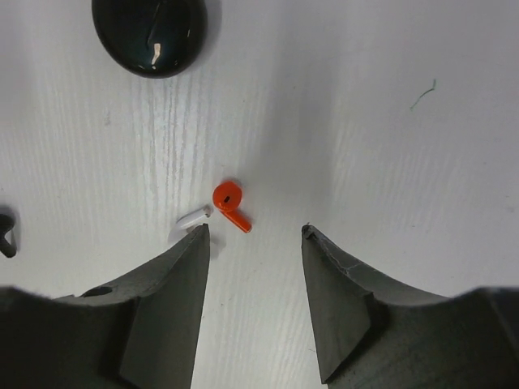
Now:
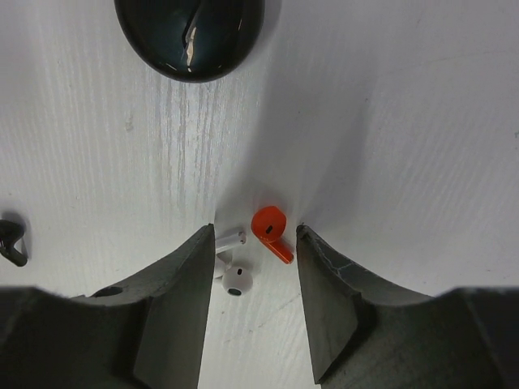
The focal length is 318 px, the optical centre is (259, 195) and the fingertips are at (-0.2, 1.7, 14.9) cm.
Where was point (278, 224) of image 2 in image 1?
[235, 195]
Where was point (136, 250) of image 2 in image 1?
[116, 232]
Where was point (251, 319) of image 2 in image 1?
[222, 292]
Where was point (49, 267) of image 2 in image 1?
[37, 255]
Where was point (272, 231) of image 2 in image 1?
[230, 201]
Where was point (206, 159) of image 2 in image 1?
[172, 145]
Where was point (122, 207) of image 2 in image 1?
[102, 194]
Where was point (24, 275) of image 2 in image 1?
[14, 266]
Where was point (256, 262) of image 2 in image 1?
[221, 236]
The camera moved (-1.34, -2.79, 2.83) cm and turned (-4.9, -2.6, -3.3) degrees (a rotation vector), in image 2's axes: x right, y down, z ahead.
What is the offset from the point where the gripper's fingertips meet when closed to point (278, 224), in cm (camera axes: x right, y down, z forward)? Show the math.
In image 1: (235, 195)
Lens distortion: small
Without the rotation = (235, 195) rotated by (4.9, 2.6, 3.3) degrees = (250, 167)
Parallax in y = 167 - 224 = -57 px
Pixels from centre = 167 - 195 = -28 px
Depth = (focal length × move down - pixels from centre × move ahead) / parallax = (318 × (-2.79) - (-28) × 2.83) / (-57) = (-887.22 - (-79.24)) / (-57) = -807.98 / (-57) = 14.2 cm
Right of the camera = (x - centre x) × depth / focal length = (278 - 259) × 14.2 / 318 = 0.8 cm
Down from the camera = (y - centre y) × depth / focal length = (224 - 195) × 14.2 / 318 = 1.3 cm
Offset = (right, down, depth) - fingertips = (0.8, 1.3, 14.2) - (-0.2, 1.7, 14.9) = (1.0, -0.4, -0.7) cm
If I closed now, would that point be between the fingertips? yes
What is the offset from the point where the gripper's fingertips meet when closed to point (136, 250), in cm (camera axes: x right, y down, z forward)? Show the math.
In image 1: (116, 232)
Lens distortion: small
Without the rotation = (116, 232) rotated by (4.9, 2.6, 3.3) degrees = (133, 197)
Parallax in y = 197 - 250 = -53 px
Pixels from centre = 197 - 195 = 2 px
Depth = (focal length × move down - pixels from centre × move ahead) / parallax = (318 × (-2.79) - 2 × 2.83) / (-53) = (-887.22 - 5.66) / (-53) = -892.88 / (-53) = 16.8 cm
Right of the camera = (x - centre x) × depth / focal length = (136 - 259) × 16.8 / 318 = -6.5 cm
Down from the camera = (y - centre y) × depth / focal length = (250 - 195) × 16.8 / 318 = 2.9 cm
Offset = (right, down, depth) - fingertips = (-6.5, 2.9, 16.8) - (-0.2, 1.7, 14.9) = (-6.3, 1.2, 1.9) cm
If I closed now, would that point be between the fingertips? no
